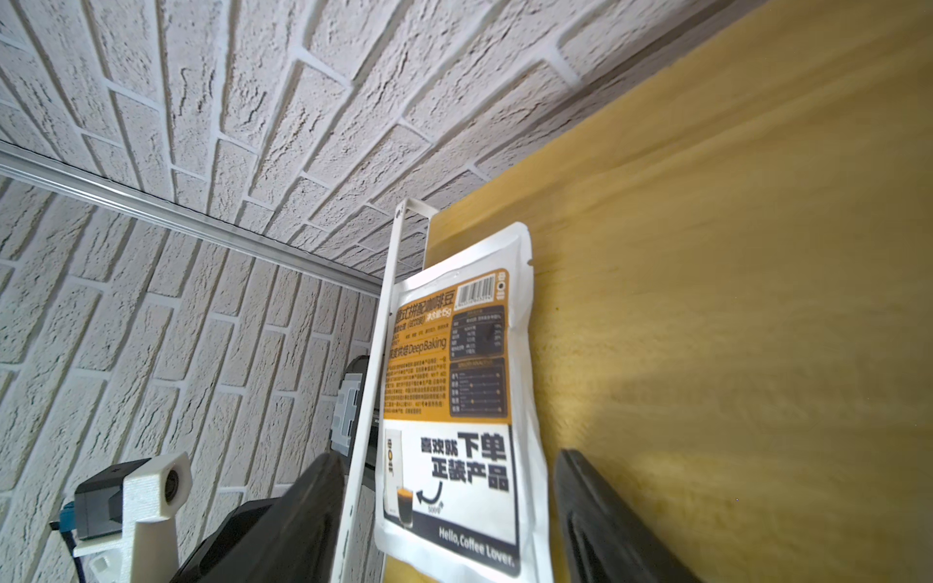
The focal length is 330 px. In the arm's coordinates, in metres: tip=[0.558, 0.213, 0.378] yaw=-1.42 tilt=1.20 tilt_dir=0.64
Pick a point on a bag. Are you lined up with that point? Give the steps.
Bag: at (461, 468)
Where the gripper would land if lowered vertically: (505, 473)
Offset right in the image: about -0.020 m
Offset up in the image: about 0.001 m
Image right, in the arm's axes = (cos(yaw), sin(yaw)) = (cos(-1.42), sin(-1.42)) = (0.150, -0.989)
Image up, in the arm's axes = (-sin(yaw), cos(yaw)) = (0.989, 0.150)
Move = offset right * image right + offset up * image up = -0.020 * (0.150, -0.989) + 0.001 * (0.989, 0.150) = (-0.002, 0.020) m
New position = tip + move = (0.558, 0.213) + (-0.002, 0.020) = (0.556, 0.233) m
Length of the move = sqrt((-0.002)^2 + 0.020^2) = 0.02010 m
Lined up (within 0.02 m)? 0.02010 >= 0.02, so no
